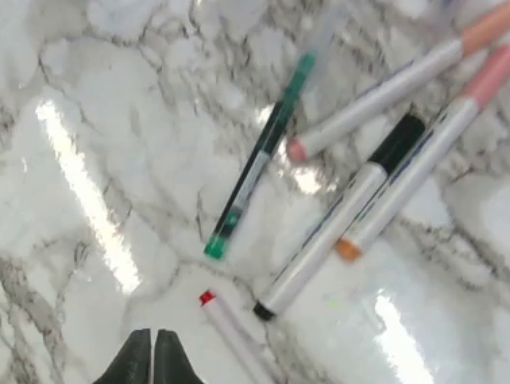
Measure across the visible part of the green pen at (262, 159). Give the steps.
Physical size: about 14.2 cm
Endpoints: (213, 258), (338, 7)
Size in pixels = sqrt((338 - 213)^2 + (258 - 7)^2) = 280 px
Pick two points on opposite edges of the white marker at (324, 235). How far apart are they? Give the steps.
Physical size: about 12.2 cm
Endpoints: (260, 318), (417, 117)
Size in pixels = sqrt((417 - 260)^2 + (318 - 117)^2) = 255 px
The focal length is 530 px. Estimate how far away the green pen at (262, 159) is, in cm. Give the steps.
Distance from the camera = focal length * physical size / size in pixels = 530 * 14.2 / 280 = 26.9 cm
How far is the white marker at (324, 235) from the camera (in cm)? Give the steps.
Distance from the camera = focal length * physical size / size in pixels = 530 * 12.2 / 255 = 25.4 cm
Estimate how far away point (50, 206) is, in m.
0.301
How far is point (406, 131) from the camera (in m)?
0.252
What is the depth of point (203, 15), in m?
0.283
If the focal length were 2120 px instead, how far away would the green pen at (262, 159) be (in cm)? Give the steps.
Distance from the camera = focal length * physical size / size in pixels = 2120 * 14.2 / 280 = 107.5 cm
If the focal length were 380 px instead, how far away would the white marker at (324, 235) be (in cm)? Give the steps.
Distance from the camera = focal length * physical size / size in pixels = 380 * 12.2 / 255 = 18.2 cm
